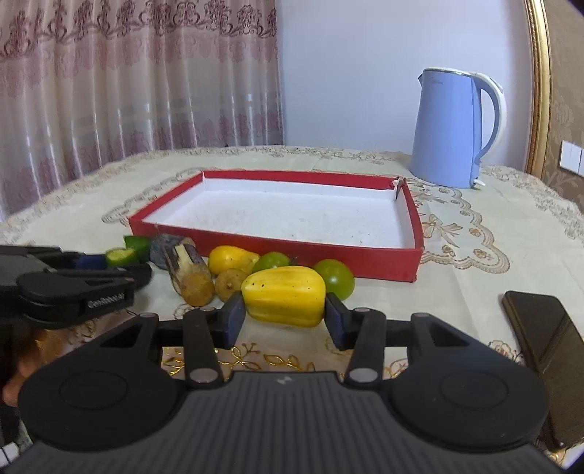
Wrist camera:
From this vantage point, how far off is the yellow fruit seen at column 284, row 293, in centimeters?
12.9 centimeters
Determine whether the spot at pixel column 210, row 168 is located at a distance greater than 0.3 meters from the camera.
Yes
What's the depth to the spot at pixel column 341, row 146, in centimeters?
129.3 centimeters
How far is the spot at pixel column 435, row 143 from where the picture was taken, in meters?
0.442 meters
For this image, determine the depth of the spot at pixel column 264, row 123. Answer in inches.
56.1 inches
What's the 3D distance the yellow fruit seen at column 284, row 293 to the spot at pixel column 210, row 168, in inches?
20.1 inches
